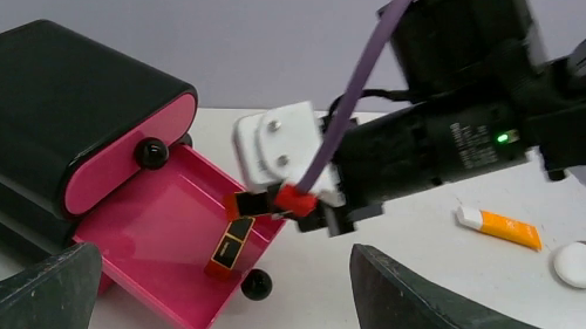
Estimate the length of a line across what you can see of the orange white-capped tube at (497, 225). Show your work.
Physical size ≈ 11.8 cm
Endpoints: (457, 213), (539, 239)
Size in the image = √((539 - 457)² + (239 - 213)²) = 86 px
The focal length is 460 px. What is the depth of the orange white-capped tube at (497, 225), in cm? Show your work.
Depth = focal length · physical size / size in the image = 460 · 11.8 / 86 = 63.1 cm
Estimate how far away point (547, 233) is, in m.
0.67
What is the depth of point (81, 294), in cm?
13.5
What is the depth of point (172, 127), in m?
0.45
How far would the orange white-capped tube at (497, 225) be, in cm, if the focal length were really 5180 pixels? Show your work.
Depth = focal length · physical size / size in the image = 5180 · 11.8 / 86 = 710.7 cm
